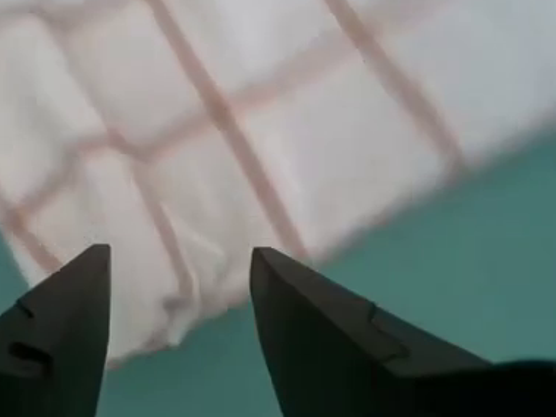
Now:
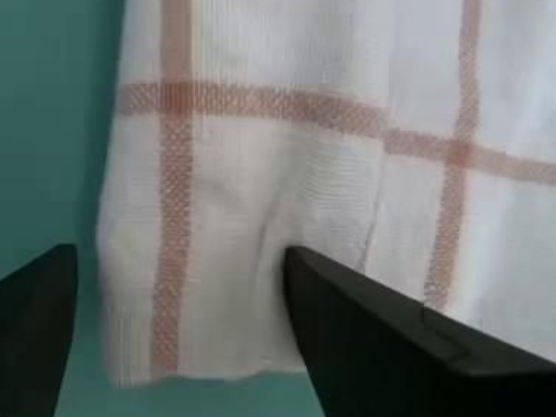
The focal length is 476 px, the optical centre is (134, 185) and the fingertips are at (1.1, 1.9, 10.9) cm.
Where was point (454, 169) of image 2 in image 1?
[226, 127]
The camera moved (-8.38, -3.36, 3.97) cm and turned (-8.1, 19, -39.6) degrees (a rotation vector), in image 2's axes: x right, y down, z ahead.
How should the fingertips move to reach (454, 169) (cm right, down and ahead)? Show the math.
In image 1: (226, 127)
Lens distortion: small
With the camera's turn undone = (226, 127) rotated by (8.1, -19, 39.6) degrees = (118, 84)
Shift in x = 118 - 454 = -336 px
Pixels from centre = 118 - 134 = -16 px
Depth = (focal length * move right - pixels from centre * move ahead) / shift = (476 * (-8.38) - (-16) * 3.97) / (-336) = (-3988.88 - (-63.52)) / (-336) = -3925.36 / (-336) = 11.7 cm
Right of the camera = (x - centre x) * depth / focal length = (454 - 134) * 11.7 / 476 = 7.9 cm
Down from the camera = (y - centre y) * depth / focal length = (169 - 185) * 11.7 / 476 = -0.4 cm
From the fingertips = (right, down, depth) - fingertips = (7.9, -0.4, 11.7) - (1.1, 1.9, 10.9) = (6.8, -2.3, 0.8) cm
If I closed now, would that point be between the fingertips? no
